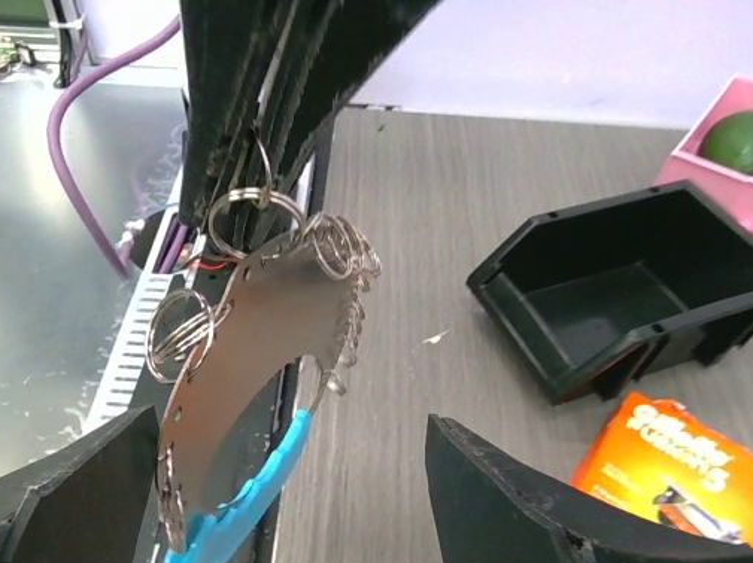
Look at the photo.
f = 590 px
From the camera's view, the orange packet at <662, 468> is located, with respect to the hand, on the right.
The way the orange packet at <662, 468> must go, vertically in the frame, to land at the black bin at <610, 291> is up.
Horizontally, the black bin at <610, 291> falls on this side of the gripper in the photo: right
